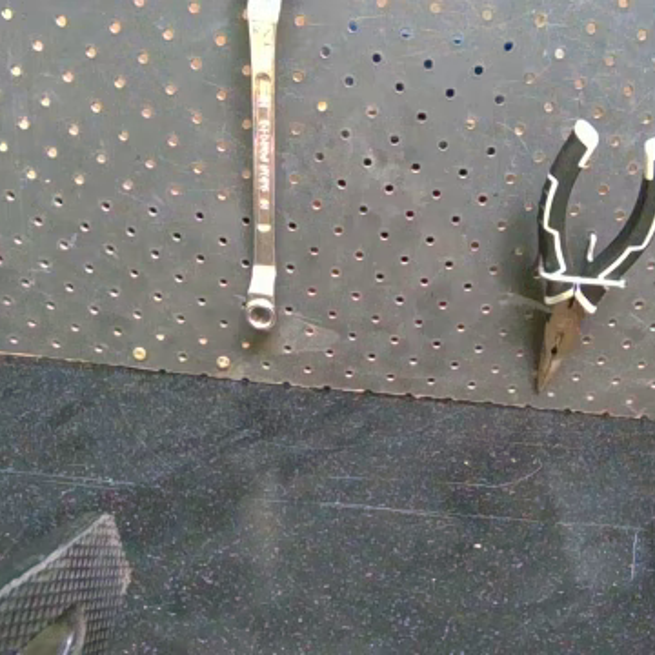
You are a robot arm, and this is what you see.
<question>In this image, is the pliers less than 10cm from the tips of the fingers? Answer yes or no.</question>
<answer>No</answer>
<question>Work out how far the gripper fingertips are from the pegboard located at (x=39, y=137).</question>
<answer>31.8cm</answer>
